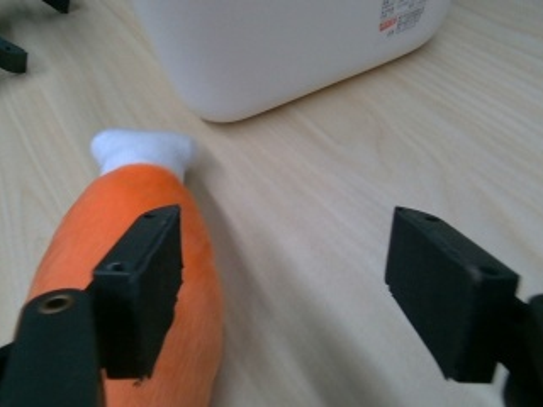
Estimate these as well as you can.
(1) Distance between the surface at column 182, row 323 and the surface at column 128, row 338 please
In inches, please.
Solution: Roughly 2.4 inches.
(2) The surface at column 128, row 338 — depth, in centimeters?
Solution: About 6.7 centimeters.
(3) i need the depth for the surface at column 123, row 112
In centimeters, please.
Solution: About 24.1 centimeters.
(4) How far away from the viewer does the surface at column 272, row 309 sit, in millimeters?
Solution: 160 millimeters, roughly.
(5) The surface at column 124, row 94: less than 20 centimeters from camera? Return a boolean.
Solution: false
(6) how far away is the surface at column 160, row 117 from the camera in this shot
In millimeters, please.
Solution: That's 233 millimeters.
